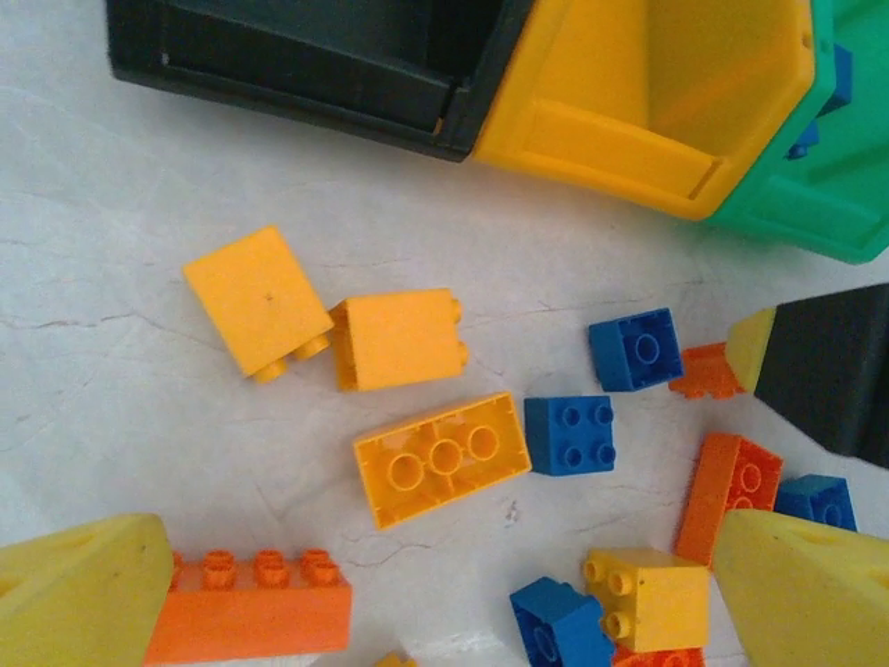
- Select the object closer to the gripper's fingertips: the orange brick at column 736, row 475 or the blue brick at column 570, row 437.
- The blue brick.
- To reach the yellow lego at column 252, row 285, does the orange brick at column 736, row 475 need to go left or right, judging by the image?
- Left.
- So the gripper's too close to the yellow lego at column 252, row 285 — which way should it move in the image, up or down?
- Down.
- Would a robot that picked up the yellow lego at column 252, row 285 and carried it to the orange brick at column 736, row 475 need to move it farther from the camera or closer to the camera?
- Farther.
